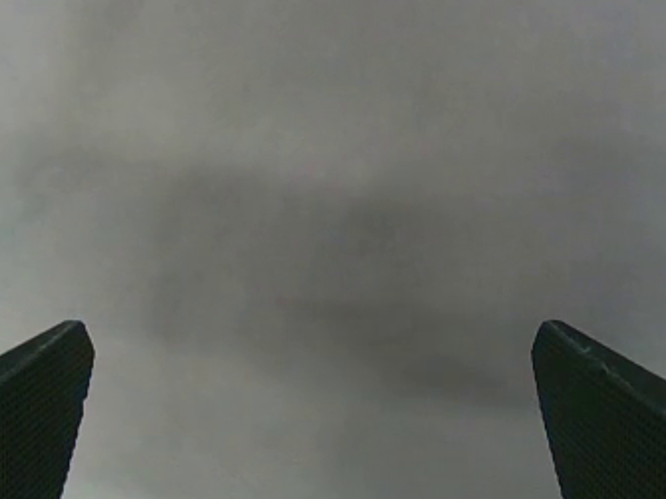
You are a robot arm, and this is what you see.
the spot at (x=175, y=332) distance to camera - 18.2 centimetres
camera range to the spot at (x=591, y=408) - 12.0 centimetres
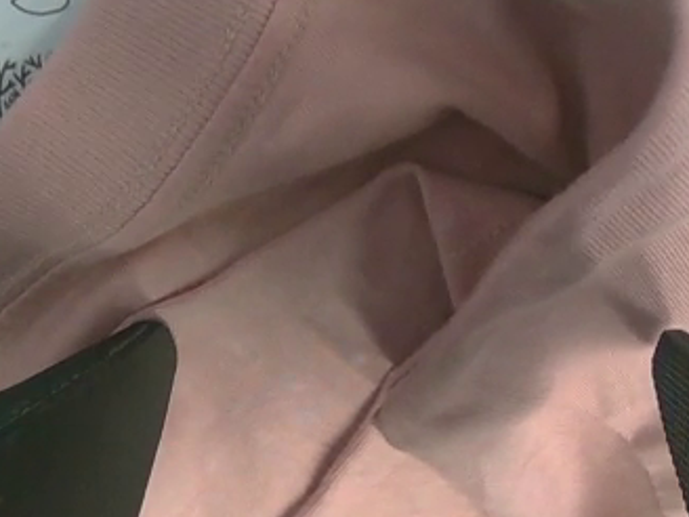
the spot at (x=76, y=318) distance to camera - 14.5 centimetres
camera range to the spot at (x=225, y=160) - 12.9 centimetres
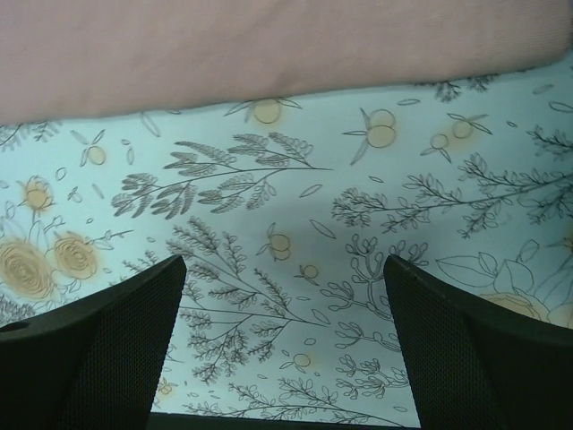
the spot at (x=534, y=227) distance to camera - 14.0 centimetres
camera range to the spot at (x=448, y=167) - 13.9 centimetres
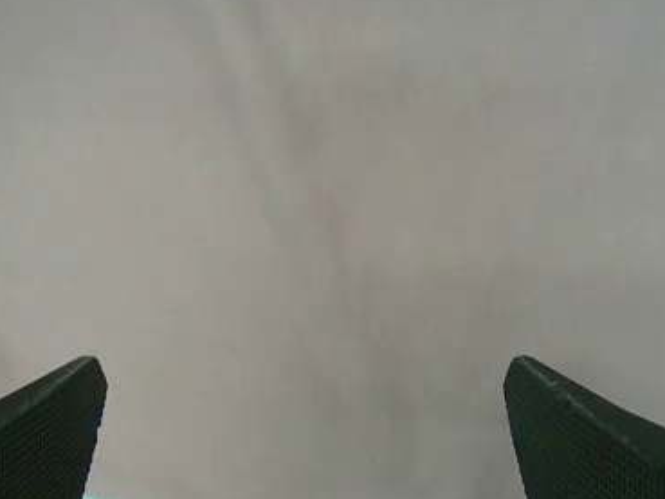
the spot at (x=384, y=186) distance to camera - 23.7 centimetres
camera range to the spot at (x=404, y=335) - 23.6 centimetres
